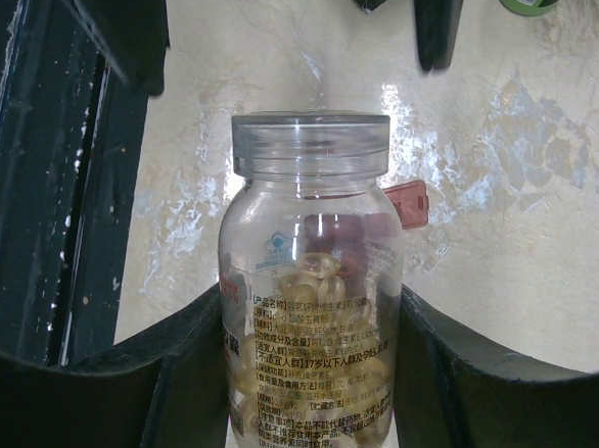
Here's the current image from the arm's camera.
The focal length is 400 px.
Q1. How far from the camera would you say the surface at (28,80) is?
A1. 30.2 centimeters

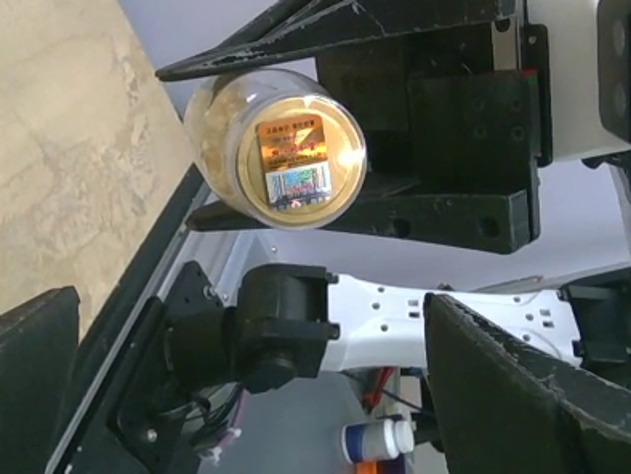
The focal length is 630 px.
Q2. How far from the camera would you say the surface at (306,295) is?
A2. 48.3 centimeters

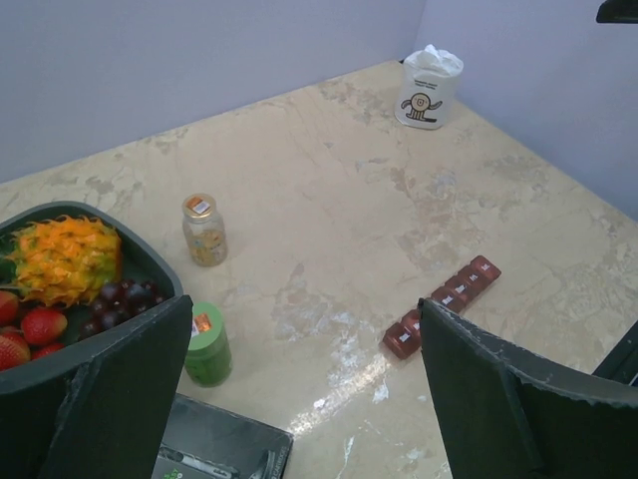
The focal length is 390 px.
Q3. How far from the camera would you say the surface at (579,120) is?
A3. 70.8 centimeters

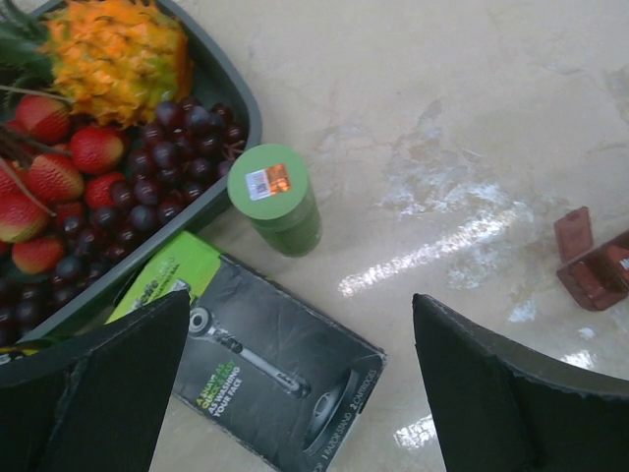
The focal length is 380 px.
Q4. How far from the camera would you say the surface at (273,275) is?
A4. 32.2 centimeters

